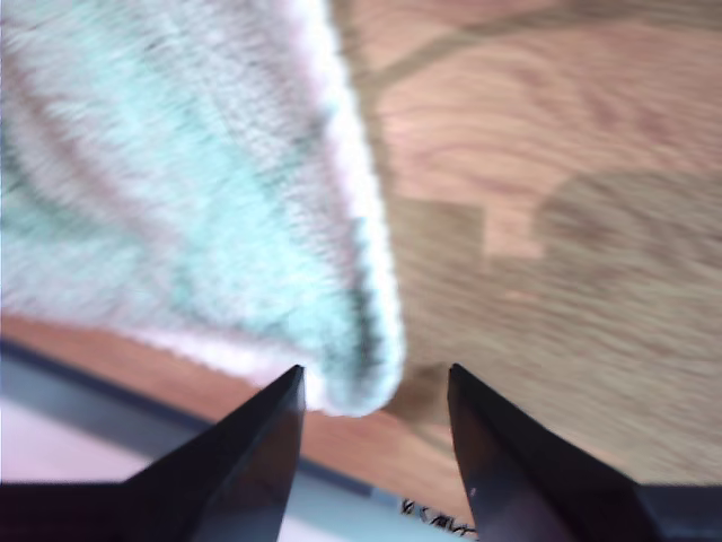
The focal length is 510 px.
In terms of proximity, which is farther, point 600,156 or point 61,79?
point 61,79

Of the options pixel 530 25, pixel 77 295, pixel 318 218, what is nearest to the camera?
pixel 530 25

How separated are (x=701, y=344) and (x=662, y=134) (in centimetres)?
4.8

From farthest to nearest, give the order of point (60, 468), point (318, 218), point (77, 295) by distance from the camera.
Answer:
1. point (60, 468)
2. point (77, 295)
3. point (318, 218)

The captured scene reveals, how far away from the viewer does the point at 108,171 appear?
0.143m

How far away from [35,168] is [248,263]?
70 mm

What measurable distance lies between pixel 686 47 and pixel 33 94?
15.8 centimetres

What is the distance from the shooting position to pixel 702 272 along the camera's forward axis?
11.0cm

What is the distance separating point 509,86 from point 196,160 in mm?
80

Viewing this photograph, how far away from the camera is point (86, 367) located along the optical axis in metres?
0.176

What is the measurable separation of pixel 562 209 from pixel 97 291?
13.8cm

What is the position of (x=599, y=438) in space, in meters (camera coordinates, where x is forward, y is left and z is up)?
(0.131, -0.059, -0.042)

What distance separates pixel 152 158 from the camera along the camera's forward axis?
138 mm

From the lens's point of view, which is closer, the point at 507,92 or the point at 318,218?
the point at 507,92

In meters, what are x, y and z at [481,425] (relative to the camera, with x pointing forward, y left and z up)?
(0.103, -0.023, -0.030)

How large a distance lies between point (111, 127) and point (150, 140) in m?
0.012

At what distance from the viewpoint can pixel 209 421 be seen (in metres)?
0.171

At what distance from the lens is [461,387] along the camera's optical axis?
0.115m

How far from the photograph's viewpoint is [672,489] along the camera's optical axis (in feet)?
0.186

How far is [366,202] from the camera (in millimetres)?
125

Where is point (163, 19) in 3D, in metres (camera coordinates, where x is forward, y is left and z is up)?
(0.123, 0.049, 0.061)

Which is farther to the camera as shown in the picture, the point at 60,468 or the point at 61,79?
the point at 60,468

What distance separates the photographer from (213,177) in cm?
13.5
